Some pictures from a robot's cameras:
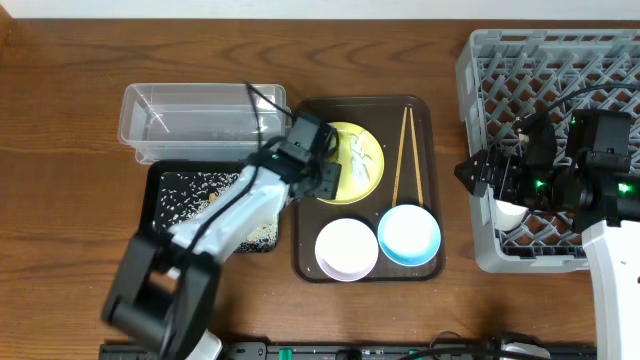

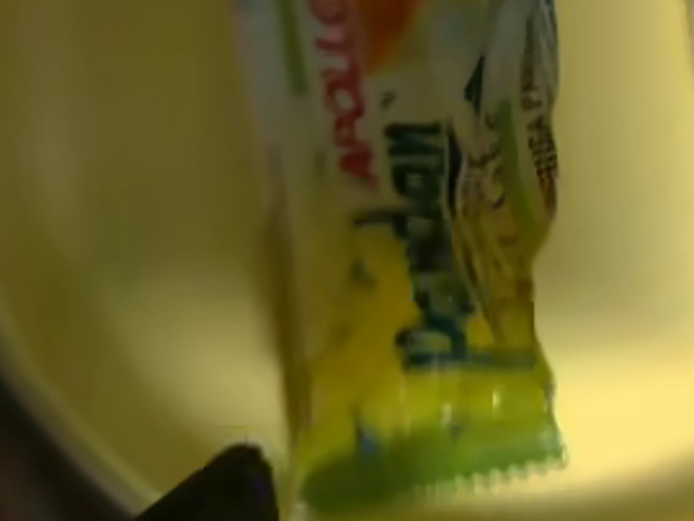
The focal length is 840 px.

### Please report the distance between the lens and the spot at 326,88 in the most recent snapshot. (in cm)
Close to 12.8 cm.

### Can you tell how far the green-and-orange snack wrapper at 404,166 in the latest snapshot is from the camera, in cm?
Depth: 13.0 cm.

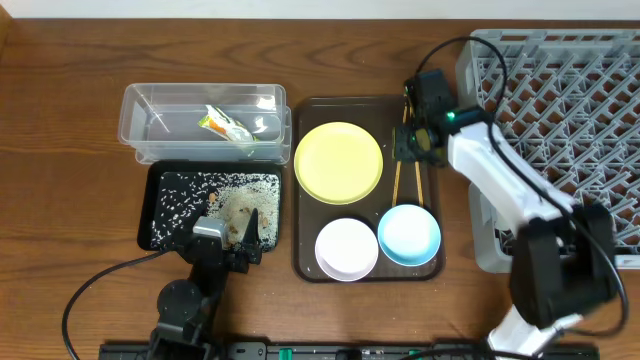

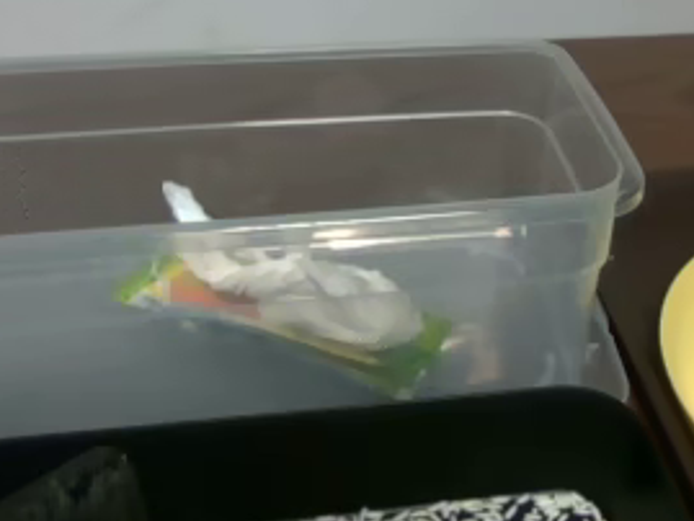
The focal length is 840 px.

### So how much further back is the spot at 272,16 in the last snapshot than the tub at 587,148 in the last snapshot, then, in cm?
29.7 cm behind.

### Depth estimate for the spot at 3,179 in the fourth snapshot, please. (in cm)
Depth: 37.4 cm.

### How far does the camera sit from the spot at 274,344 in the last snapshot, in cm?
Depth: 27.6 cm.

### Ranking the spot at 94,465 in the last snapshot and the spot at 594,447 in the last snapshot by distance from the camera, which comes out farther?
The spot at 594,447 in the last snapshot is the more distant one.

